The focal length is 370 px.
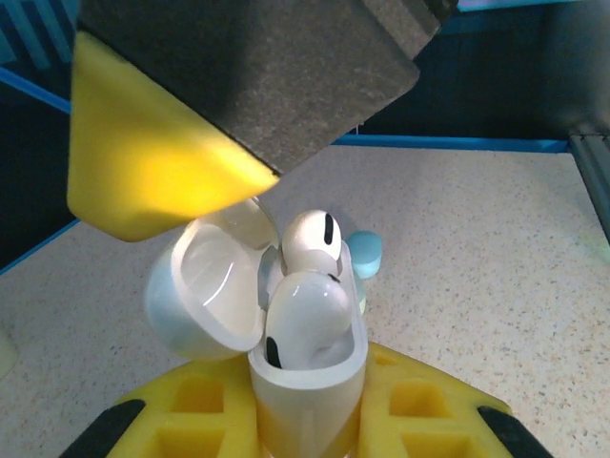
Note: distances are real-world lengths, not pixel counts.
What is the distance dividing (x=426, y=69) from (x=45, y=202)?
66.2 centimetres

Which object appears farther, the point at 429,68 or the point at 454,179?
the point at 429,68

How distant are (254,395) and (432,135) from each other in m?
0.712

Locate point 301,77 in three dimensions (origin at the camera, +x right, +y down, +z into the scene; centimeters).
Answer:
(0.0, -2.1, 5.1)

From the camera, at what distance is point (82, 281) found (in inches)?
17.90

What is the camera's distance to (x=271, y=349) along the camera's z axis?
0.064 m

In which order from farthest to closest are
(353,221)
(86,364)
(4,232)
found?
(4,232), (353,221), (86,364)

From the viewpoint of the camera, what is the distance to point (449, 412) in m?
0.061

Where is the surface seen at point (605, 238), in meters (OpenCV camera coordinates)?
(0.327, 0.010, 0.398)

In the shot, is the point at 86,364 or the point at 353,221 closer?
the point at 86,364

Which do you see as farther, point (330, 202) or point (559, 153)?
point (559, 153)

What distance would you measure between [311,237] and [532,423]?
0.865ft

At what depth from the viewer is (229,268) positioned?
2.83 inches

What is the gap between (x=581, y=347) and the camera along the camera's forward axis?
296 mm

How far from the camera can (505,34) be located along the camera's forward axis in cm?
57.1

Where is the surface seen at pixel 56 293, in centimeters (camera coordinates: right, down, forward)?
(-29.8, 7.8, 44.2)

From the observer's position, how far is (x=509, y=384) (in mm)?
280

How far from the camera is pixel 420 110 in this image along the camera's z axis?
2.241 feet

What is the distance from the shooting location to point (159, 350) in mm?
350

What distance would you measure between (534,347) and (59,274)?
21.00 inches

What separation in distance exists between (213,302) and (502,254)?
407 millimetres

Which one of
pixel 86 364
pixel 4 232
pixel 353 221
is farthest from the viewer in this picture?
pixel 4 232

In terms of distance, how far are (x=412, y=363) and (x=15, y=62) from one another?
665 millimetres
